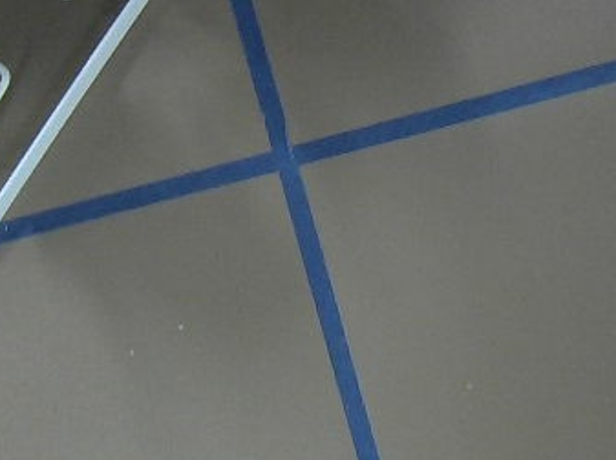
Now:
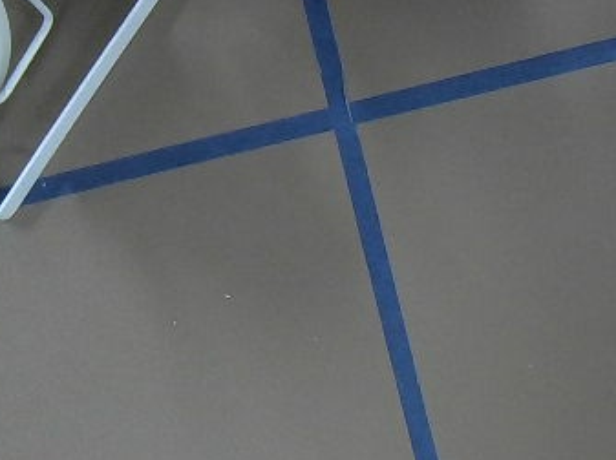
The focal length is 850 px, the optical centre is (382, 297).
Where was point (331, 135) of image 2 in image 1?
[276, 176]
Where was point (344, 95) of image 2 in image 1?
[286, 140]
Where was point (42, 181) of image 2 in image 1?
[4, 225]
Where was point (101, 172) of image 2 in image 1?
[59, 215]
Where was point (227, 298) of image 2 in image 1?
[180, 330]
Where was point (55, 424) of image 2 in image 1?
[21, 452]
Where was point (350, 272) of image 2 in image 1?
[295, 304]
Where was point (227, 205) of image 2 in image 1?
[178, 243]
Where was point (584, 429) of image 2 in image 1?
[518, 448]
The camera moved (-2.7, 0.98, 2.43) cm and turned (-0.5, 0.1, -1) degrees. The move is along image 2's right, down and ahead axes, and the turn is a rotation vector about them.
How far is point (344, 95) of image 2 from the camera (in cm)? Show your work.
Same point in image 1: (286, 140)
Lens distortion: small
With the camera's turn undone = (286, 140) rotated by (0.5, -0.1, 1) degrees = (287, 131)
Parallax in x = 287 − 344 = -57 px
Pixels from centre = 287 − 382 = -95 px
Depth = (focal length × move right − pixels from centre × move ahead) / parallax = (850 × (-2.7) − (-95) × 2.43) / (-57) = (-2295 − (-230.85)) / (-57) = -2064.15 / (-57) = 36.2 cm
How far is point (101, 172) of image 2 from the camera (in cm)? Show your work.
Same point in image 1: (59, 215)
Lens distortion: small
With the camera's turn undone = (59, 215) rotated by (0.5, -0.1, 1) degrees = (59, 202)
Parallax in x = 59 − 101 = -42 px
Pixels from centre = 59 − 382 = -323 px
Depth = (focal length × move right − pixels from centre × move ahead) / parallax = (850 × (-2.7) − (-323) × 2.43) / (-42) = (-2295 − (-784.89)) / (-42) = -1510.11 / (-42) = 36.0 cm
